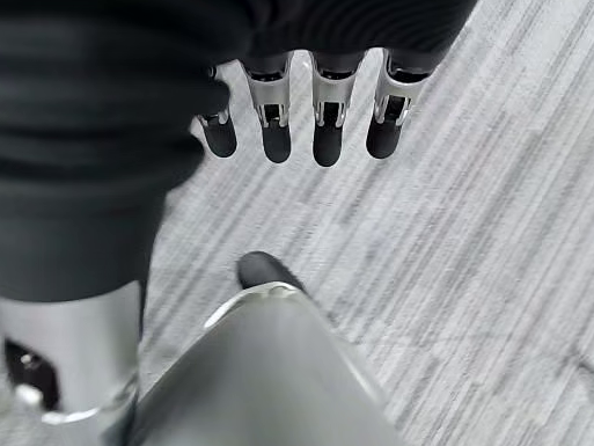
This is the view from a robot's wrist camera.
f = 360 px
distance from camera to the spot at pixel <199, 386>: 113 millimetres
the spot at pixel <507, 218> depth estimate: 542 millimetres
the spot at pixel <584, 22> depth (from camera): 567 millimetres
